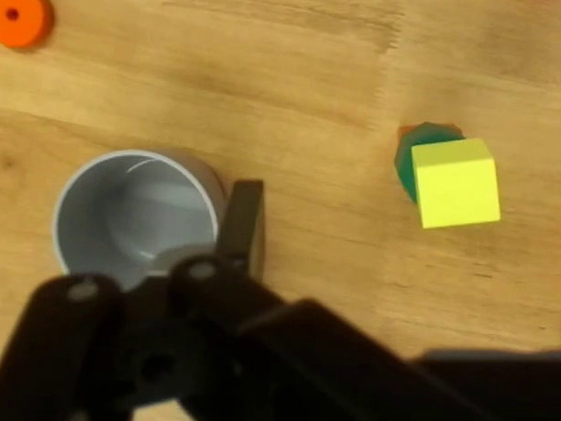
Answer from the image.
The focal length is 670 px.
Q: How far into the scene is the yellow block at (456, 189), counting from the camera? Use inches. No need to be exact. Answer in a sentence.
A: The camera is separated from the yellow block at (456, 189) by 11 inches.
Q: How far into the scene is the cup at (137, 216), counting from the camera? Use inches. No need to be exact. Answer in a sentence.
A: The camera is separated from the cup at (137, 216) by 16 inches.
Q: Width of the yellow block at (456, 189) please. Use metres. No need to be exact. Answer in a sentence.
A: The true width of the yellow block at (456, 189) is 0.03 metres.
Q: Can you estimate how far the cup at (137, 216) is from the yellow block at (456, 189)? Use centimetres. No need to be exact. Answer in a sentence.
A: The estimated distance from the cup at (137, 216) to the yellow block at (456, 189) is 20 centimetres.
